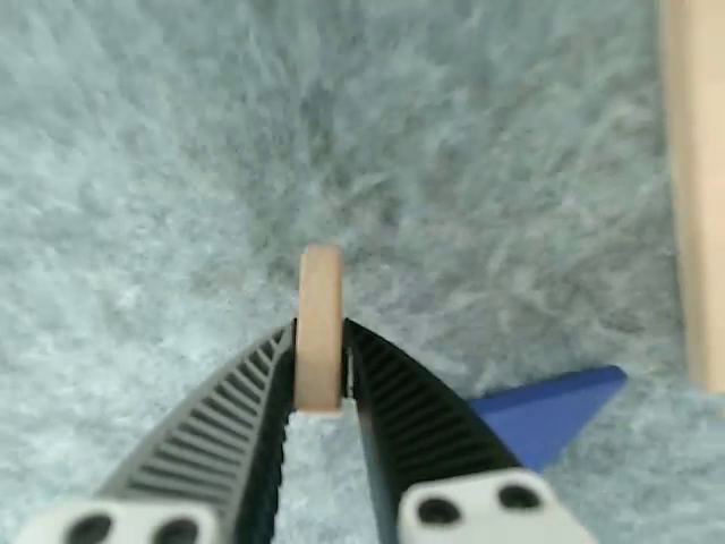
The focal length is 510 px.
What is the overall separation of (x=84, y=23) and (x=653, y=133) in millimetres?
130

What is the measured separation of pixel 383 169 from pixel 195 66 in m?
0.049

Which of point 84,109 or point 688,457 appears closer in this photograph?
point 84,109

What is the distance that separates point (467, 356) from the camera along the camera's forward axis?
0.152 meters

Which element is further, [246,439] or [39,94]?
[39,94]

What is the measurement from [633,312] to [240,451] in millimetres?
114

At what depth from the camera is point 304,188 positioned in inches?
5.05

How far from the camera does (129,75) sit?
0.116 metres

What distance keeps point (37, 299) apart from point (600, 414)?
6.74 inches

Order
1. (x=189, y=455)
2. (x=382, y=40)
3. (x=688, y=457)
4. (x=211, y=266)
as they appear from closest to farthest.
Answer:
(x=189, y=455) → (x=382, y=40) → (x=211, y=266) → (x=688, y=457)

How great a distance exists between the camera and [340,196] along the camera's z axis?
5.08 inches

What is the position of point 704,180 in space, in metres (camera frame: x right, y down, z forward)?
(0.076, -0.021, 0.114)

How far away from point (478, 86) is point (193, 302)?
94 millimetres

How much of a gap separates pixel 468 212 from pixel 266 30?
0.208 feet

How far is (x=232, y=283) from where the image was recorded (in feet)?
0.465

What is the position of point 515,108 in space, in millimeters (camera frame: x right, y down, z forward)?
(36, -38, 117)

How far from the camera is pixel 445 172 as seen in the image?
125mm

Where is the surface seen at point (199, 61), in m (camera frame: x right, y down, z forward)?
(-0.036, -0.047, 0.114)

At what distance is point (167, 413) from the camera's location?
0.538 feet

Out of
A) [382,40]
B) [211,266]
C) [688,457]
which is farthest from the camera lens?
[688,457]

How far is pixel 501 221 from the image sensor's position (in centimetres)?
13.1

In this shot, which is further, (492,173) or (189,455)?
(492,173)

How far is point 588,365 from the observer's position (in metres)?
0.152
